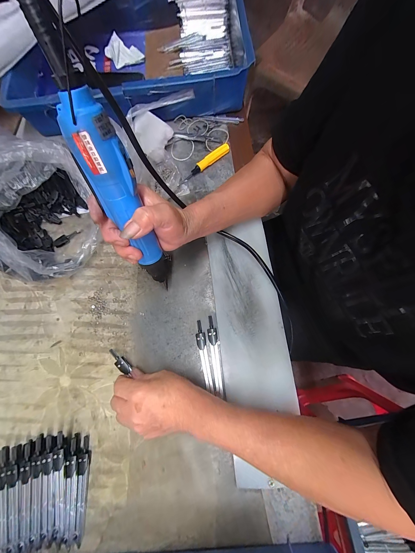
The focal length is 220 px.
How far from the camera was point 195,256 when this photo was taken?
0.359 meters

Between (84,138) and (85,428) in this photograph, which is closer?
(84,138)

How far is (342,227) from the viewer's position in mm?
221

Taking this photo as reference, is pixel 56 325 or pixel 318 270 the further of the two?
pixel 56 325

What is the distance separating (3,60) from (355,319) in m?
0.650

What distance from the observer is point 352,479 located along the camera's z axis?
0.191 meters

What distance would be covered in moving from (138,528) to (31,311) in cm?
32.9

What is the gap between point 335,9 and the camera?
2.381 feet

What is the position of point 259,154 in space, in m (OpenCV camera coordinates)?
(0.076, -0.180, 0.322)

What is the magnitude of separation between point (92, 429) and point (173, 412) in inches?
5.79

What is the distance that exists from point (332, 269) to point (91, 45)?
2.117 feet

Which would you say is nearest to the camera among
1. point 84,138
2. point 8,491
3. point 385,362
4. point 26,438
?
point 84,138

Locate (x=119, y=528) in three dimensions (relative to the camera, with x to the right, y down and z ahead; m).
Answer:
(-0.109, 0.310, 0.270)

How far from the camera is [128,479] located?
0.282 meters

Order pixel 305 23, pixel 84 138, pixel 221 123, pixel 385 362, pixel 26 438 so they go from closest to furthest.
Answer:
pixel 84 138 → pixel 385 362 → pixel 26 438 → pixel 221 123 → pixel 305 23

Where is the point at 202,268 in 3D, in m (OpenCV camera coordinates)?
(-0.009, -0.012, 0.352)

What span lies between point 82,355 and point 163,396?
0.528 ft

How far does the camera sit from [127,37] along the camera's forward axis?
0.457 meters

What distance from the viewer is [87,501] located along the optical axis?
0.911 feet

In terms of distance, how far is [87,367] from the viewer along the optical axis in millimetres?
322

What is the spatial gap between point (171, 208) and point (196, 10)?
488 mm

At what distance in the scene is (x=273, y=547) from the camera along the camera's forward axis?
0.820ft
